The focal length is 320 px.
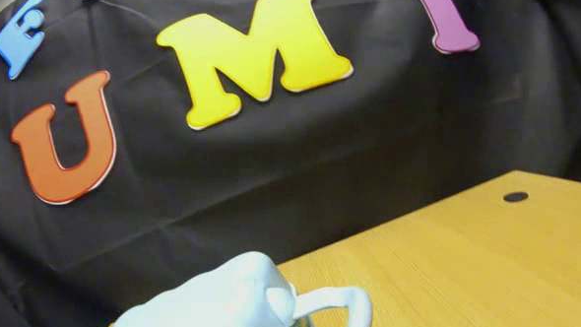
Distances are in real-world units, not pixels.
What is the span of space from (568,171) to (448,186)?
13.85 inches

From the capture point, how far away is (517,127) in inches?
24.04

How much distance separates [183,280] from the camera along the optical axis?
1.950 feet

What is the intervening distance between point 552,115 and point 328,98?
0.539 m

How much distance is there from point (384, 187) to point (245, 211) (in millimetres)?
282

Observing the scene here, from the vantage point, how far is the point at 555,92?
0.549 m

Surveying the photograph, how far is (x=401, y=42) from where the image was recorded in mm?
615

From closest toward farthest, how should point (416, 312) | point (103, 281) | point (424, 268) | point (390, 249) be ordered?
point (416, 312)
point (424, 268)
point (390, 249)
point (103, 281)

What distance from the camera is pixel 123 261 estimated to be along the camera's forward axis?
59.1cm

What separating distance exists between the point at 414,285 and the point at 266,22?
0.624 m

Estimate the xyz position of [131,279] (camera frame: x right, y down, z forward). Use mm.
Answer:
(-361, 261, 589)

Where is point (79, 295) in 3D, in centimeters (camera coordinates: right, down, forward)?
(-53.4, 31.5, 58.2)

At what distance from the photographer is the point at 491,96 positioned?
0.623 metres

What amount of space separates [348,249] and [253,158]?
0.865 feet

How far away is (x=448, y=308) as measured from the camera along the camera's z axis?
0.265m

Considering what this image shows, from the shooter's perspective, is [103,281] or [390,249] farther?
[103,281]

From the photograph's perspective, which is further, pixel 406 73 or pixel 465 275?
pixel 406 73

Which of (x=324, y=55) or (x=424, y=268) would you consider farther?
(x=324, y=55)

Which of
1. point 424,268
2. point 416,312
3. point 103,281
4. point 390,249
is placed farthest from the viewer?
point 103,281

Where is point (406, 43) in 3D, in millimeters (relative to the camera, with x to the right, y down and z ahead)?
(233, -311, 615)

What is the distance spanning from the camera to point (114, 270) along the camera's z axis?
0.588 meters

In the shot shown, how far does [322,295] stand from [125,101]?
64.7cm

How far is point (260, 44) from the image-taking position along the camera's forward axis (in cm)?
61.4
